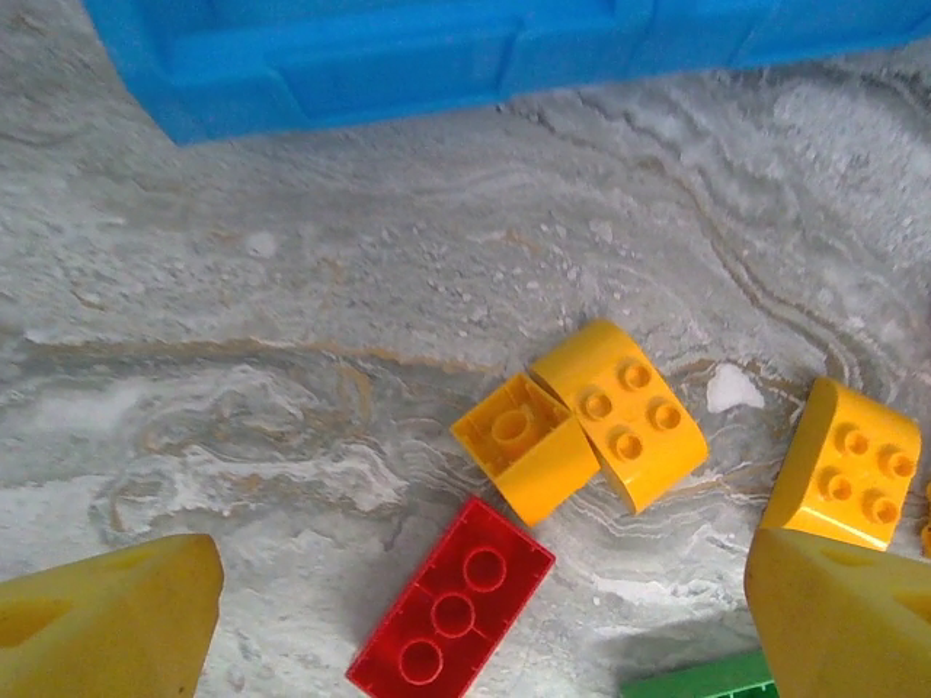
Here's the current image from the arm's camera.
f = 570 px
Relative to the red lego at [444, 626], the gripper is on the right.
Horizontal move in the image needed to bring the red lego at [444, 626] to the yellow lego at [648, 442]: right.
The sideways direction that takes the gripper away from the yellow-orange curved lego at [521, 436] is left.
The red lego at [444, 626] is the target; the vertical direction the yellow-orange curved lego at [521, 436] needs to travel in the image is down.
